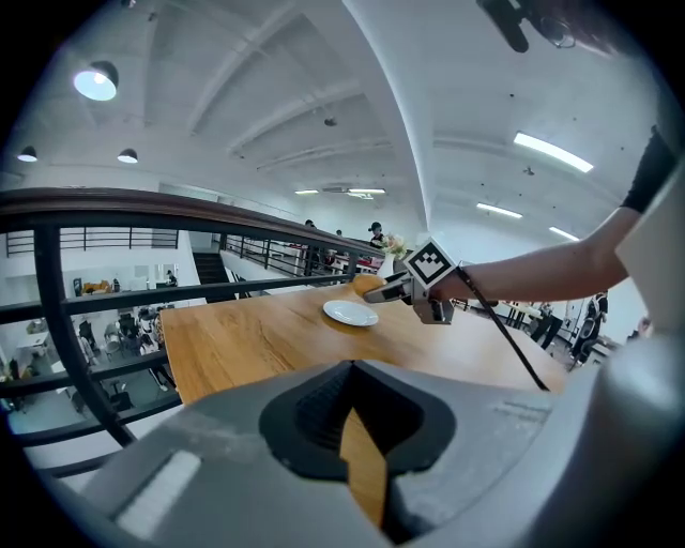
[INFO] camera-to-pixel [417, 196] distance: 2.58 meters
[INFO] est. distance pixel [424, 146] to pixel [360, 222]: 3.77 meters
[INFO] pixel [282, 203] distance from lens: 6.40 meters
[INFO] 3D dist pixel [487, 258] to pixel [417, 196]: 3.48 meters
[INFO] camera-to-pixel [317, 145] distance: 3.64 meters
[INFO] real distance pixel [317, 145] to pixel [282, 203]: 3.42 meters
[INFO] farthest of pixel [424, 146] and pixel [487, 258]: pixel [487, 258]
